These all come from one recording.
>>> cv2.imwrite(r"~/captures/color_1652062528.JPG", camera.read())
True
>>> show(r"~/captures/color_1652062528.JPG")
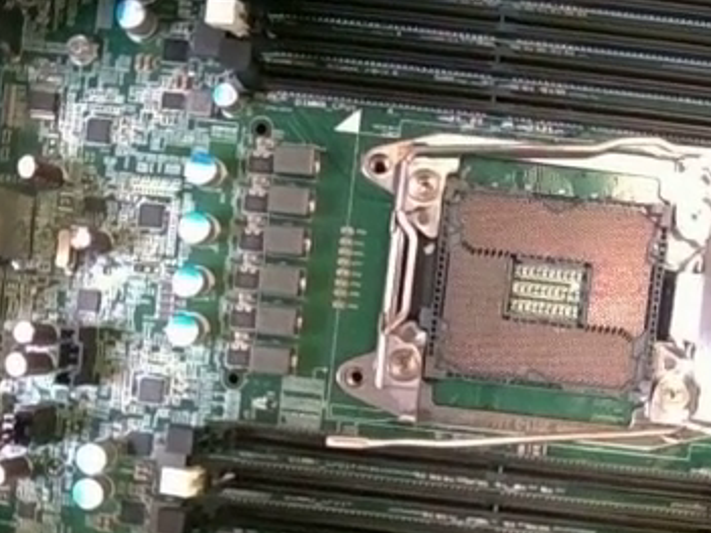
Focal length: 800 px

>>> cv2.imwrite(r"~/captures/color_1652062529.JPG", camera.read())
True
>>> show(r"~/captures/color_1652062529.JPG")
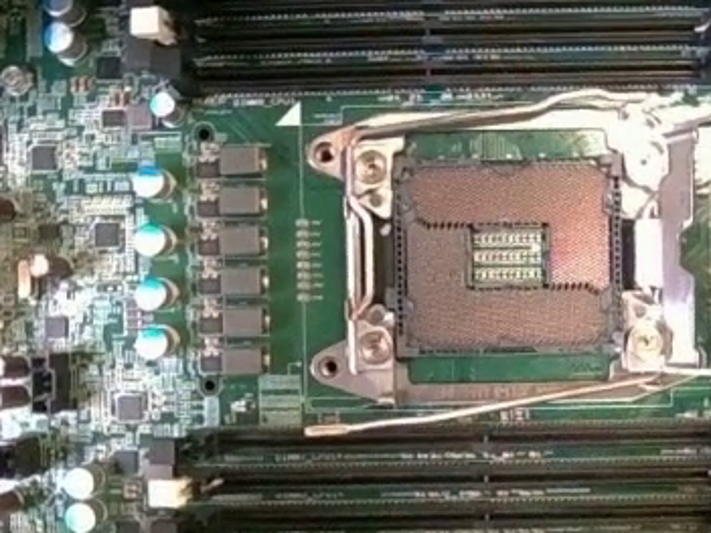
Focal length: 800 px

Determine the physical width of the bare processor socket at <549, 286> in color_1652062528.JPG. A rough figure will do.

0.06 meters

